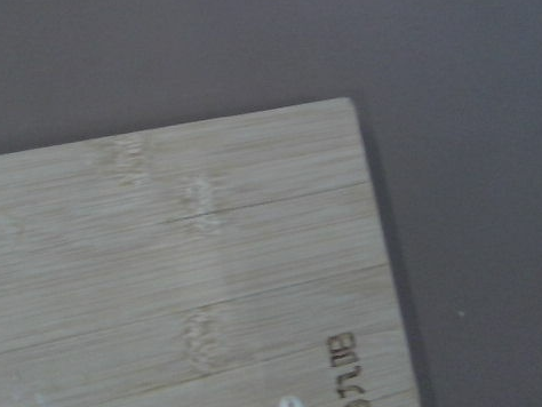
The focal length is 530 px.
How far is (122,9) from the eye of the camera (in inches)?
8.17

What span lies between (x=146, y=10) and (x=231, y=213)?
3.55 inches

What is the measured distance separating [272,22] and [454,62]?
81 mm

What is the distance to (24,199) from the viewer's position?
0.580 feet

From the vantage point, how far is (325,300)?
0.190 meters

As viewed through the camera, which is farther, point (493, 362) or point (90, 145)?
point (493, 362)

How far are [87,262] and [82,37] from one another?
89 millimetres

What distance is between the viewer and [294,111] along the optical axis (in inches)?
7.78

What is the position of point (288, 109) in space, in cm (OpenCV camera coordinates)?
(0.7, -3.5, 19.7)

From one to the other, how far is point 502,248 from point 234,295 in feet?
0.379

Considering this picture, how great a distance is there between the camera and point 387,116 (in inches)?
8.68

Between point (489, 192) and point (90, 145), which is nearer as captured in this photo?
point (90, 145)

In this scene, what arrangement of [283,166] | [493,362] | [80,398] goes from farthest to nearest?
[493,362], [283,166], [80,398]

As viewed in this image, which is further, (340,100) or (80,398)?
(340,100)

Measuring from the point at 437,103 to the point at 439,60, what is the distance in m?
0.020

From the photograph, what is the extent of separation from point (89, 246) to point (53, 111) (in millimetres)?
57

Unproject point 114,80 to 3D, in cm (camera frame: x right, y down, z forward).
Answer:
(-6.0, -4.7, 20.3)

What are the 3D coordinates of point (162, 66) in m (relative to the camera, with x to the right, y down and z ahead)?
(-0.042, -0.054, 0.207)

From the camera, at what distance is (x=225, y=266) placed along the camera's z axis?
0.185 m

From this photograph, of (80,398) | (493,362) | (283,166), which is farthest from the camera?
(493,362)

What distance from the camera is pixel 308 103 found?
0.199 meters

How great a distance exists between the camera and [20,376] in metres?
0.169

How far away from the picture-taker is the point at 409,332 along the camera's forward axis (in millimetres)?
209
